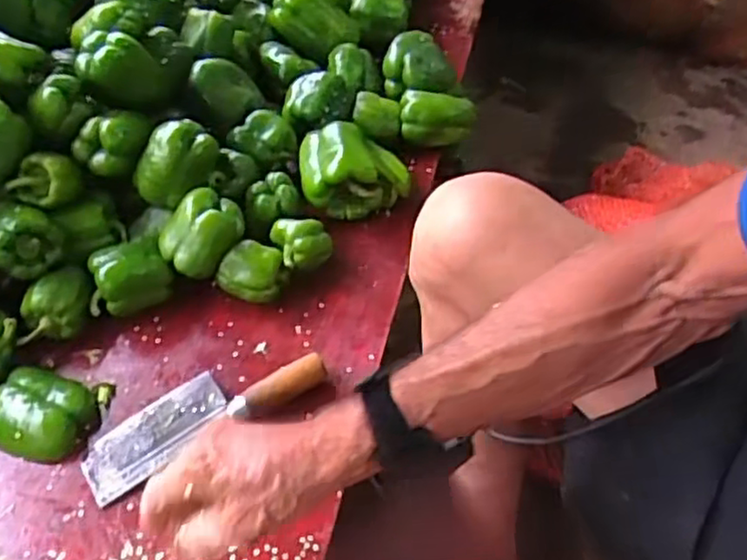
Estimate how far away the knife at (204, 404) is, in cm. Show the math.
Opposite edges: (87, 484), (317, 353)
Real size across the line of sight ≈ 23.5 cm
Size in the image = √((317 − 87)² + (484 − 353)²) = 265 px
Focal length ≈ 690 px
Depth = focal length × real size ÷ size in the image = 690 × 23.5 ÷ 265 = 61.2 cm
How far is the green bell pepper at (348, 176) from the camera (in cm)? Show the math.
Opposite edges: (299, 172), (409, 172)
Real size across the line of sight ≈ 12.5 cm
Size in the image = 409 − 299 = 110 px
Depth = focal length × real size ÷ size in the image = 690 × 12.5 ÷ 110 = 78.4 cm
